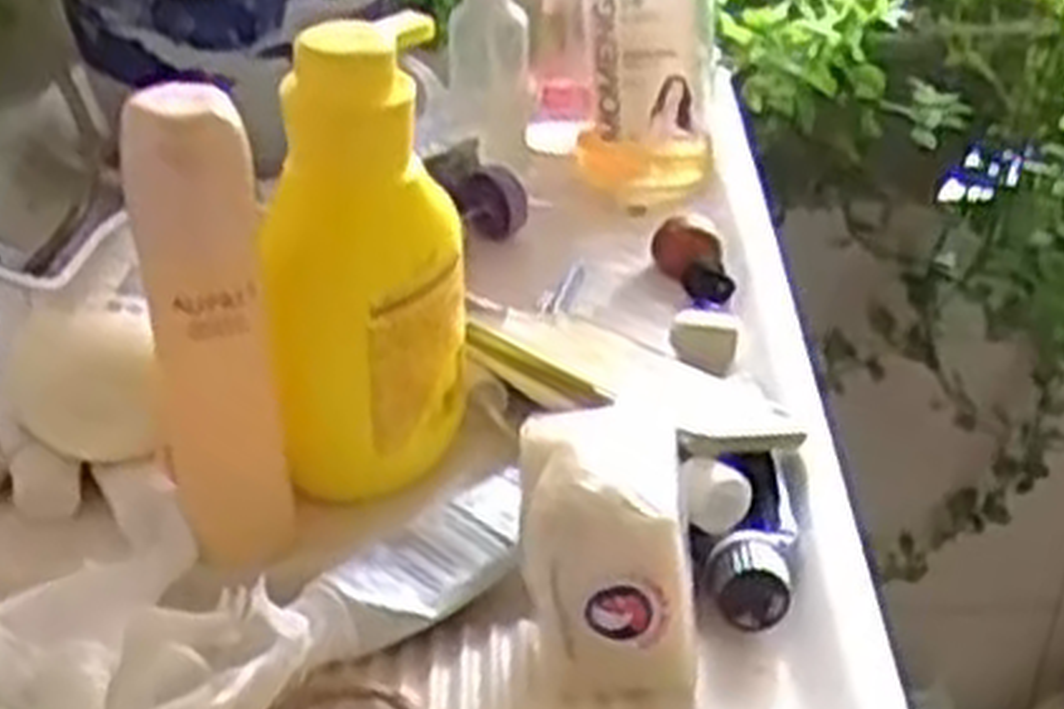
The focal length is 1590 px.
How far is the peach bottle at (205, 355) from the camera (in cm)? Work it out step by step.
Edge pixels: (174, 82), (248, 564)
Physical span ≈ 16.6 cm
Span in pixels = √((248 − 174)² + (564 − 82)²) = 488 px
Depth = focal length × physical span ÷ span in pixels = 1590 × 16.6 ÷ 488 = 54.1 cm
